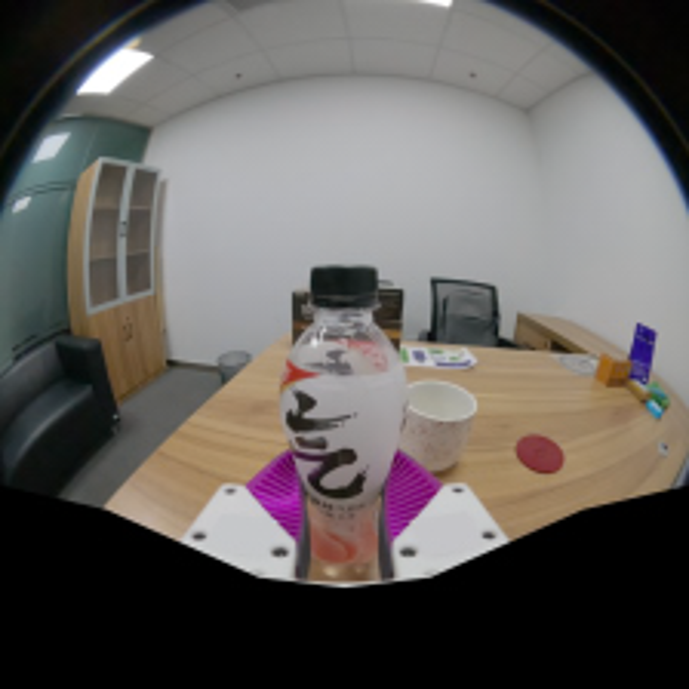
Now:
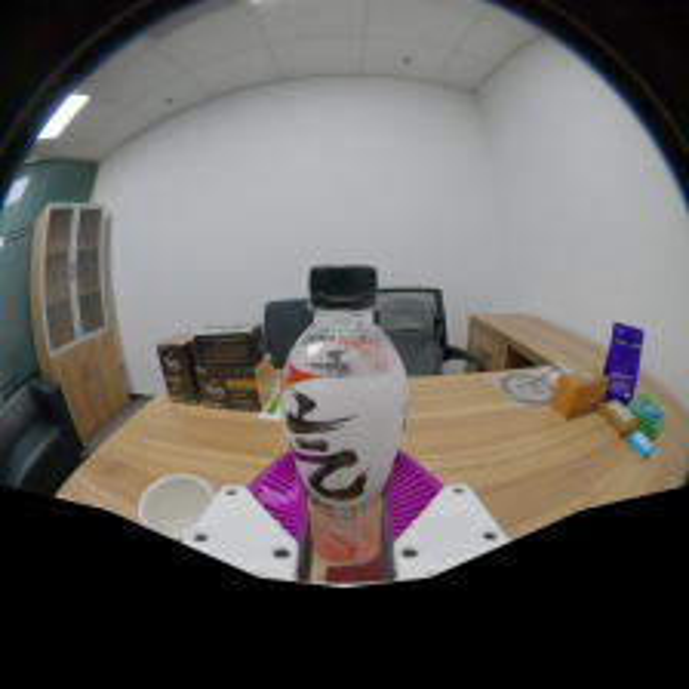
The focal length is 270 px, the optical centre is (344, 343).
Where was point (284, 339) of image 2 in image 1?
hidden
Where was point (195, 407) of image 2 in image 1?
hidden
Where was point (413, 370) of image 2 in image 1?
hidden
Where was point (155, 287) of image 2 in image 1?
[212, 255]
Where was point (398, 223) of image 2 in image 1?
[458, 222]
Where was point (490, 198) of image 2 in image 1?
[537, 210]
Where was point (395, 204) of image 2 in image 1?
[457, 205]
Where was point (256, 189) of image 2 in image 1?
[329, 173]
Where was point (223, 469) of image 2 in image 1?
hidden
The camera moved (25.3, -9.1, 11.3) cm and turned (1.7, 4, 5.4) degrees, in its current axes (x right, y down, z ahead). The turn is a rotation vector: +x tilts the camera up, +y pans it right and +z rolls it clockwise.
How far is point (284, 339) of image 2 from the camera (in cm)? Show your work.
In image 1: hidden, so can't triangulate
Depth ≈ 143.7 cm
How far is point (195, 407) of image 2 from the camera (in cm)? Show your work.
In image 1: hidden, so can't triangulate
Depth ≈ 53.4 cm
